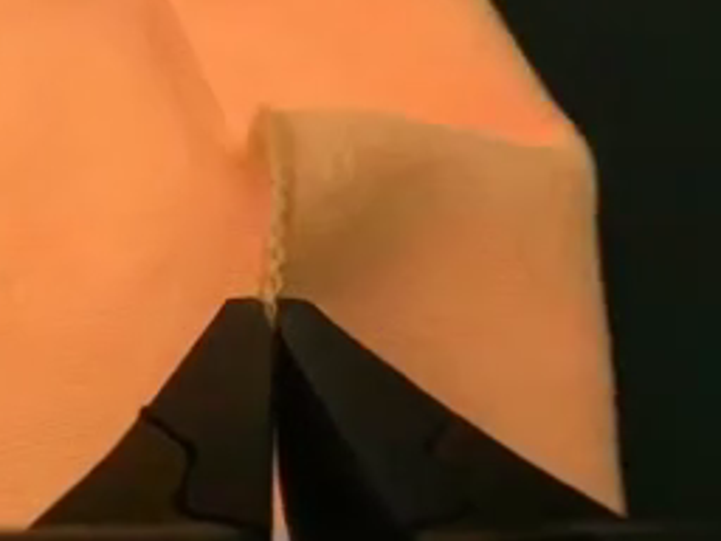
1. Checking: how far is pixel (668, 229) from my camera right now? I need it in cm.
That's 17.5 centimeters.
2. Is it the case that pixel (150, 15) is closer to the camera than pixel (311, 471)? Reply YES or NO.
NO.
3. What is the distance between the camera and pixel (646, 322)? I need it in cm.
Depth: 17.2 centimeters.
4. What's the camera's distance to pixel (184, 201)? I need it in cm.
Somewhere near 20.2 centimeters.
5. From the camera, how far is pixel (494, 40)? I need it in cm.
About 19.4 centimeters from the camera.
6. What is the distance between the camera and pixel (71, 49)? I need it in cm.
The depth is 22.4 centimeters.
